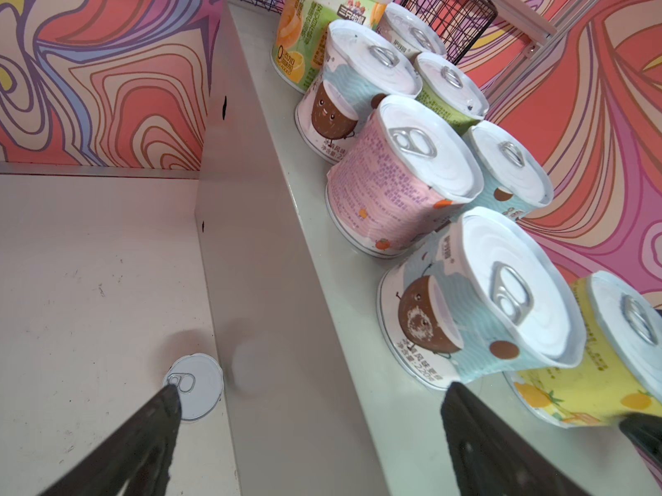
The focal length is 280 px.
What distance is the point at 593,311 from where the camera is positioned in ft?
0.523

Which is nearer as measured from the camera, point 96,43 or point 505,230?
point 505,230

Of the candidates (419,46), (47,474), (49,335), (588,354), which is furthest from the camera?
(49,335)

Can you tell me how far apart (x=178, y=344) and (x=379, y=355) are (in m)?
0.373

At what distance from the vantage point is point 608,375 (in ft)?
0.497

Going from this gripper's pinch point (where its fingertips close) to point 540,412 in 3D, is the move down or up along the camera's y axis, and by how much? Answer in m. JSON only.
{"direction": "down", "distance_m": 0.047}

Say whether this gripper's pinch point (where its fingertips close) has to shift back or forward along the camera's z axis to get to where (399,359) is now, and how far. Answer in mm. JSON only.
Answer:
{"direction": "forward", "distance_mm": 63}

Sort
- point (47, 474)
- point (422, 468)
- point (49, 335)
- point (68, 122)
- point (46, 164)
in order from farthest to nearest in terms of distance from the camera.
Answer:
point (46, 164) > point (68, 122) > point (49, 335) > point (47, 474) > point (422, 468)

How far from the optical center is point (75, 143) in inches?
17.50

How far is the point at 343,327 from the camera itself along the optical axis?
15.2cm

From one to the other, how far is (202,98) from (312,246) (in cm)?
45.2

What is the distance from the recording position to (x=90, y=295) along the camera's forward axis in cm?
38.4

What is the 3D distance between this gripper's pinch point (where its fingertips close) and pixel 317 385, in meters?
0.080

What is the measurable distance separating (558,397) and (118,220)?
0.584 metres

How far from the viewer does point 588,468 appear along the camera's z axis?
0.188 metres

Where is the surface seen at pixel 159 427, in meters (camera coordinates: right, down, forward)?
(-0.051, 0.050, 0.080)

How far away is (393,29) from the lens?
0.250 meters

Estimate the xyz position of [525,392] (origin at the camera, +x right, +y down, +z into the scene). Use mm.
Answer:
(122, 85, 187)

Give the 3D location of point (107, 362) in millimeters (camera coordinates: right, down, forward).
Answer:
(-305, 146, 360)

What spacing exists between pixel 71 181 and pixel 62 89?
139 millimetres

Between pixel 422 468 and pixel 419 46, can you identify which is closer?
pixel 422 468

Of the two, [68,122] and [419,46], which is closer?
[419,46]

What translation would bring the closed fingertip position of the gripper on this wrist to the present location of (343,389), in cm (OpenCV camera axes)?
(1.4, 1.9, 5.3)

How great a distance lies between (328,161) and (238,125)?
104 millimetres

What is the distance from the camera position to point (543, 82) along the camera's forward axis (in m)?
0.665

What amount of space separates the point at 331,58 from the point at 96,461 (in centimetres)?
20.5

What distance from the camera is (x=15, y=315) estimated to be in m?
0.336
